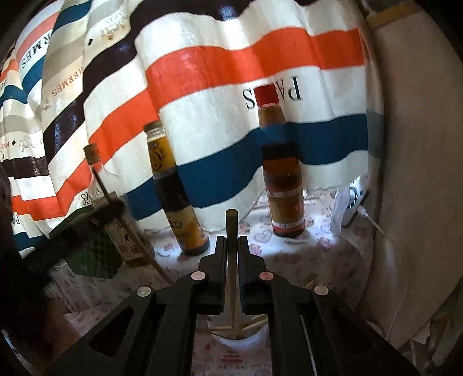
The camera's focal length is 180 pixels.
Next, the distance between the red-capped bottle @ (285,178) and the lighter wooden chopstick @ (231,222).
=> That's roughly 18.1 cm.
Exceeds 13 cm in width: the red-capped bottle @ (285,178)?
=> No
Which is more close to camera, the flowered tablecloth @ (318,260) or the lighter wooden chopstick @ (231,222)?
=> I'd say the lighter wooden chopstick.
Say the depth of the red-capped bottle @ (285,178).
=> Roughly 26.7 cm.
